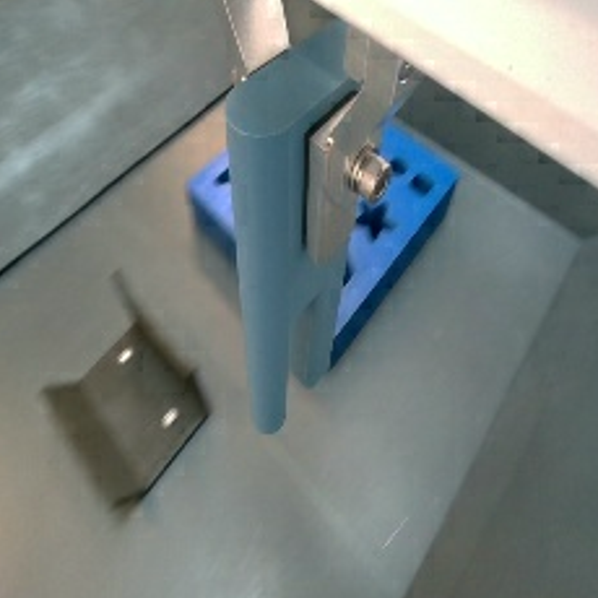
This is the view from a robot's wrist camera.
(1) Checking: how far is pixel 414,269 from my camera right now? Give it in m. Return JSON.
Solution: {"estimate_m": 0.481}
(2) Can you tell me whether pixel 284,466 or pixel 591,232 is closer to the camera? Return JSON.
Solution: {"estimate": "pixel 284,466"}
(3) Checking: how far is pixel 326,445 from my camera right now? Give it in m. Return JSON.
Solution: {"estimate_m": 0.392}
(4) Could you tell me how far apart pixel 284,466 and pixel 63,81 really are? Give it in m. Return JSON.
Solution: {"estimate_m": 0.456}
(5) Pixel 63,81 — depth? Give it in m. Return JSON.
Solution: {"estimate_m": 0.504}
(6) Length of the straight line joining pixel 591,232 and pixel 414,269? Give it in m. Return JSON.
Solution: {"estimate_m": 0.212}
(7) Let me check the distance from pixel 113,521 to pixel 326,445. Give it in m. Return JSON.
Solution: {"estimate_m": 0.202}
